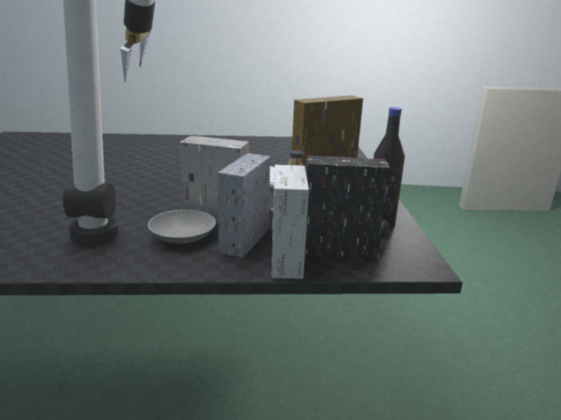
Where along the depth axis is the bowl @ (x=182, y=225), counting from the camera? (Unit: meters) 1.190 m
Which sits in front relative to the camera, pixel (x=317, y=133) or the box @ (x=243, y=203)? the box @ (x=243, y=203)
What's the z-distance of pixel (x=182, y=338) from the camera? (Unit: meters) 2.045 m
Find the depth of pixel (x=351, y=152). (Unit: meters) 1.403 m
Compute the depth of pixel (x=311, y=208) in camera coordinates. (Unit: meters) 1.045 m
Measure the straight-line distance from the bowl @ (x=182, y=225) to pixel (x=317, y=133). (Unit: meters) 0.442 m
What's the depth to pixel (x=251, y=247)? (Unit: meters) 1.107 m
How far away from the viewer does pixel (x=326, y=234) sit? (Unit: meters) 1.068 m
